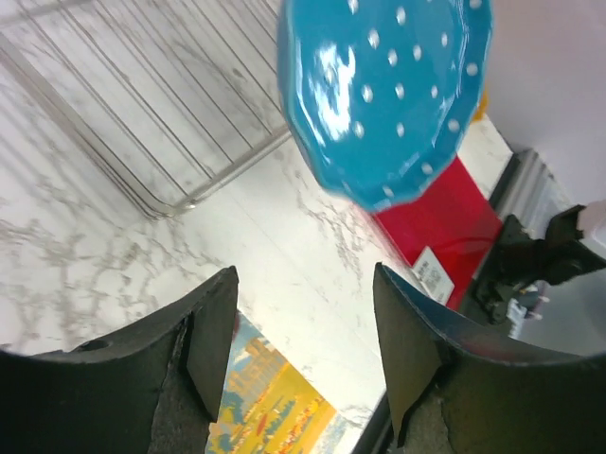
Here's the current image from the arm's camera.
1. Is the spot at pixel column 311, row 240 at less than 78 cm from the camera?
Yes
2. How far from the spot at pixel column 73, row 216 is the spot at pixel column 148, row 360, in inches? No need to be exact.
The distance is about 12 in.
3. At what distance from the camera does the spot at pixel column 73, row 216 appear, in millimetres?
Roughly 307 mm.
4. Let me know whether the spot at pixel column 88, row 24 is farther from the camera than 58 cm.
No
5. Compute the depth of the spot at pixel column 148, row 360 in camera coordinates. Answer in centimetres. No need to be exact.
I'd estimate 7 cm.
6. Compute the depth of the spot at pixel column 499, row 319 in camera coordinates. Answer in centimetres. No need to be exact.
Estimated at 55 cm.
